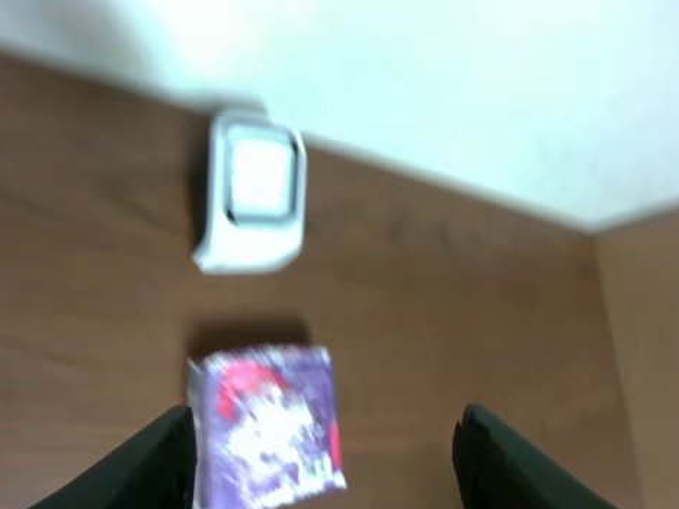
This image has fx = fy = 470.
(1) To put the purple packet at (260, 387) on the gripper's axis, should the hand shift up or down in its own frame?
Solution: down
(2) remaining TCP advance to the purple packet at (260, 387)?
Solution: 222 millimeters
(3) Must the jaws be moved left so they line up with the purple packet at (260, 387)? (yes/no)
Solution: yes
